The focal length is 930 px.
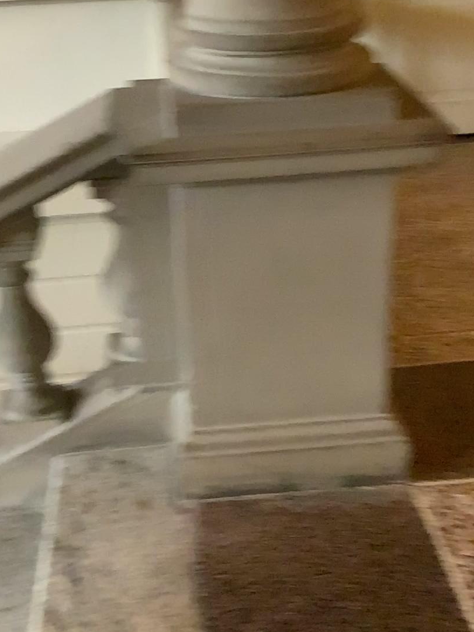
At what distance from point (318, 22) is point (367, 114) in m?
0.21

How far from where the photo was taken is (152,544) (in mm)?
2173

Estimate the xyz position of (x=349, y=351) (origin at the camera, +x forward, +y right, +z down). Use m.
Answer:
(2.20, 0.26, 0.08)

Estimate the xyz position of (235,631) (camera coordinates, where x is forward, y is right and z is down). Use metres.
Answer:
(1.92, 0.00, 0.64)

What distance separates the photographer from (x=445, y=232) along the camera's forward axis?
12.3ft

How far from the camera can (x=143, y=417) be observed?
2.50m

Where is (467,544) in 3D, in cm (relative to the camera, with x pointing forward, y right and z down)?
(213, 52, 51)

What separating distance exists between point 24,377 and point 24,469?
0.88 ft

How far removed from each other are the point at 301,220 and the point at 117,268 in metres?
0.58

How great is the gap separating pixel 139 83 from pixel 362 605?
49.1 inches

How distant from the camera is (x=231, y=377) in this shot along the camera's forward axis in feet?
7.27

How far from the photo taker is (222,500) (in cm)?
230

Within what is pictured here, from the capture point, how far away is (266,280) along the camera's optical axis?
6.91 ft

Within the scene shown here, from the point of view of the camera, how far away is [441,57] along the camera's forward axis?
474cm

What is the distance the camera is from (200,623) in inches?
76.7

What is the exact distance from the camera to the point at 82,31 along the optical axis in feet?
15.1
